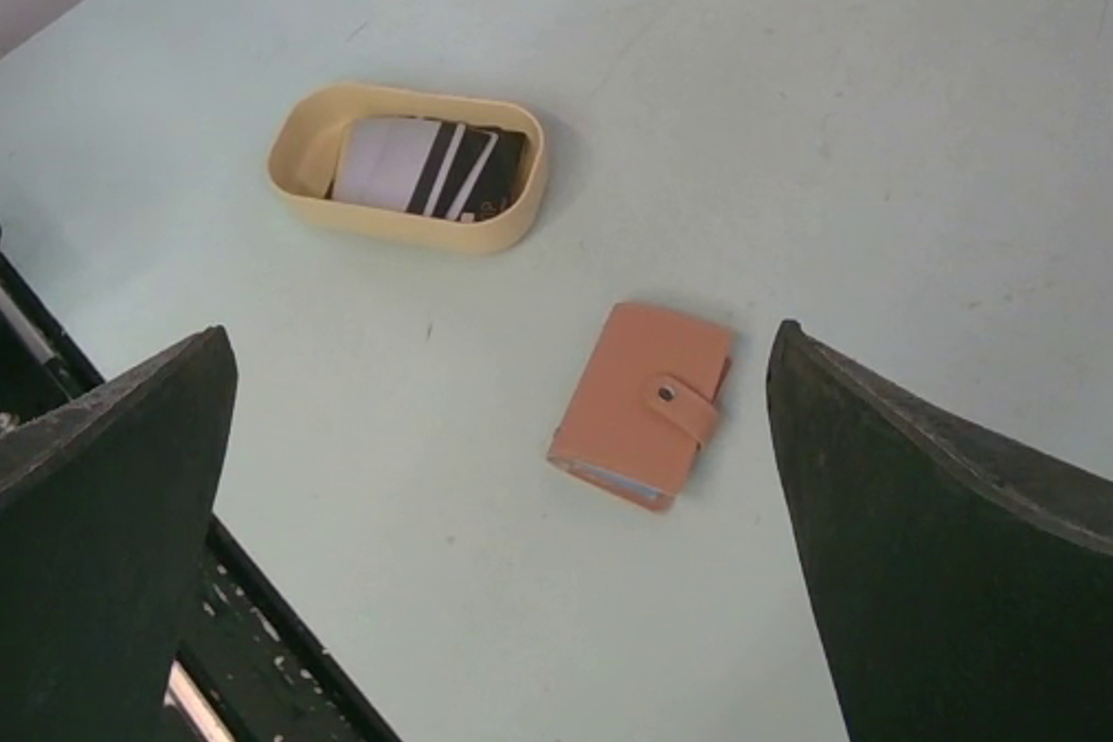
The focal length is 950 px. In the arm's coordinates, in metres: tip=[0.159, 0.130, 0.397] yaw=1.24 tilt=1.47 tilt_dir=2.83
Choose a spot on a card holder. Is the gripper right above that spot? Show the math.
Card holder: pixel (639, 422)
Where the gripper would land: (634, 696)
Offset right in the image ≈ 0.013 m
Offset up in the image ≈ 0.137 m
Image right, in the arm's axes = (cos(yaw), sin(yaw)) = (cos(1.24), sin(1.24)) = (0.325, 0.946)
Image up, in the arm's axes = (-sin(yaw), cos(yaw)) = (-0.946, 0.325)
Move = offset right × image right + offset up × image up = 0.013 × (0.325, 0.946) + 0.137 × (-0.946, 0.325) = (-0.125, 0.057) m
Target = tip + move = (0.159, 0.130) + (-0.125, 0.057) = (0.034, 0.187) m
Distance to move = √((-0.125)² + 0.057²) = 0.137 m
Lined up (within 0.02 m)? 0.137 ≥ 0.02, so no
